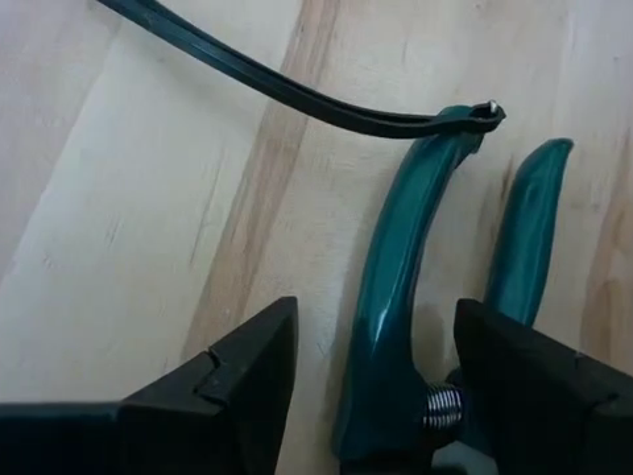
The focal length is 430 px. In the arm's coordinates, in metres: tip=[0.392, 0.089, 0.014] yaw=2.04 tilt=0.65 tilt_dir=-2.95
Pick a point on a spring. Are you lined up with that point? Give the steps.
Spring: at (443, 404)
Spot straight below the gripper: (379, 315)
Error right in the picture ≈ 0.014 m
Error up in the picture ≈ -0.022 m
Picture right, in the arm's axes = (cos(yaw), sin(yaw)) = (cos(2.04), sin(2.04)) = (-0.452, 0.892)
Picture up, in the arm's axes = (-sin(yaw), cos(yaw)) = (-0.892, -0.452)
Move = error right × picture right + error up × picture up = 0.014 × (-0.452, 0.892) + (-0.022) × (-0.892, -0.452) = (0.013, 0.022) m
Target = tip + move = (0.392, 0.089) + (0.013, 0.022) = (0.405, 0.111) m
Distance to move = √(0.013² + 0.022²) = 0.026 m
Lined up (within 0.02 m)? 0.026 ≥ 0.02, so no
